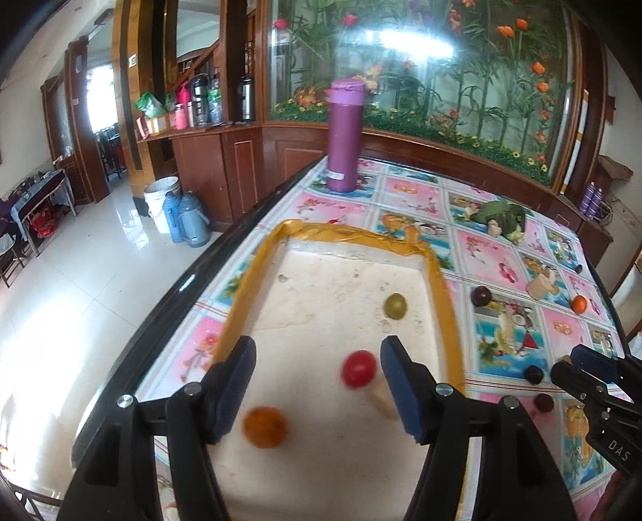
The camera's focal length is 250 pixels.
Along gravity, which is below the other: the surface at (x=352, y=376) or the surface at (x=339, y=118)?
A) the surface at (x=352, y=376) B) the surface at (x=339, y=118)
A) the surface at (x=352, y=376)
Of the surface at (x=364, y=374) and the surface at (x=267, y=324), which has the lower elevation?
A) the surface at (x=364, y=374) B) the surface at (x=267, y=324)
B) the surface at (x=267, y=324)
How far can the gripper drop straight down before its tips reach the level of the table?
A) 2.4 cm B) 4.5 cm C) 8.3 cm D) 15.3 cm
C) 8.3 cm
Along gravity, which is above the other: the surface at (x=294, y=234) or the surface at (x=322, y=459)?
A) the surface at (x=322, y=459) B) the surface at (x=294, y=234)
B) the surface at (x=294, y=234)
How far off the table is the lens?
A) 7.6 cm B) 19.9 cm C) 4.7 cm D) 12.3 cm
B) 19.9 cm
